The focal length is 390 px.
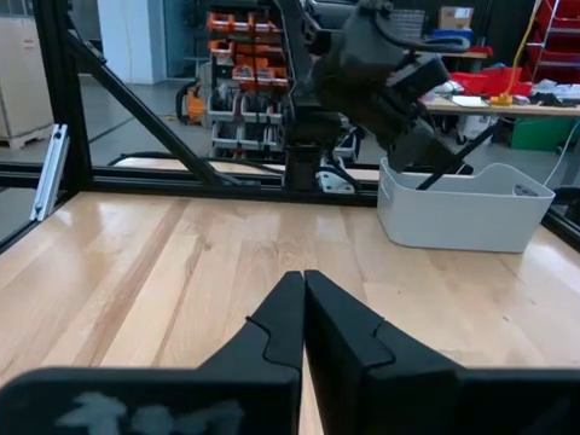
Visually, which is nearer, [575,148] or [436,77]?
[436,77]

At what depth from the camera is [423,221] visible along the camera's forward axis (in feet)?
1.638

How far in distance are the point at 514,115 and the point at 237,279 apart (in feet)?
7.377

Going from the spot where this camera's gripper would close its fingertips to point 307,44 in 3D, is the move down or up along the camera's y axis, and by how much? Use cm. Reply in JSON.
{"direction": "up", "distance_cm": 21.9}

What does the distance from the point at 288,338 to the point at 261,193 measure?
1.834ft

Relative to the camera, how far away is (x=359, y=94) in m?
0.449

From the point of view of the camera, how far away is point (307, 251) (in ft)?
1.605

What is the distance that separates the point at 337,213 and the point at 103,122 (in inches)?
153.32

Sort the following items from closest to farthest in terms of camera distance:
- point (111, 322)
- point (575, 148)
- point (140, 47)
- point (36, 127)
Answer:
point (111, 322) < point (575, 148) < point (36, 127) < point (140, 47)

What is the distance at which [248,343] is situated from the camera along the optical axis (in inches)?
2.52

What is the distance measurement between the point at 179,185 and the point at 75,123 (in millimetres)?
179

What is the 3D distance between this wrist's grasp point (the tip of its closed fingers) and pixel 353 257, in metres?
0.384

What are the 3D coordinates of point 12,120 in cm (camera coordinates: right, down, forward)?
(-244.5, -85.8, 325.1)

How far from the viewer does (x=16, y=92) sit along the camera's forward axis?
126.82 inches

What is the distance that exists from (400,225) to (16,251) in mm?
471

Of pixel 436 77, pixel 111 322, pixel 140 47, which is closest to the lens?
pixel 111 322

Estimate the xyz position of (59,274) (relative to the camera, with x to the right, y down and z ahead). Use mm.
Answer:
(-249, 62, 403)

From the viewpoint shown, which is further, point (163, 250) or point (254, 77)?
point (254, 77)

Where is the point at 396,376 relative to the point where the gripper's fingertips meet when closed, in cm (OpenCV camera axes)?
(1.1, 0.1, -5.9)

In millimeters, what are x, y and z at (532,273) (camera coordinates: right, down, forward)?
(287, 67, 482)

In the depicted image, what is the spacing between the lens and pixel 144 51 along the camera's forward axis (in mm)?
4998

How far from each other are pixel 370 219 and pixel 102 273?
0.376m

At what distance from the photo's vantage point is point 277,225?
0.549 meters

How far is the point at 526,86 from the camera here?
7.609 ft

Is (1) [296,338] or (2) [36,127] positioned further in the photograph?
(2) [36,127]

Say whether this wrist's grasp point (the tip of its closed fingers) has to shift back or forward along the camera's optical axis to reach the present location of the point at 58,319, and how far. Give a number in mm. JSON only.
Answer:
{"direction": "forward", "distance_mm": 233}

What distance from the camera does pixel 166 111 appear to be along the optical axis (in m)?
4.154
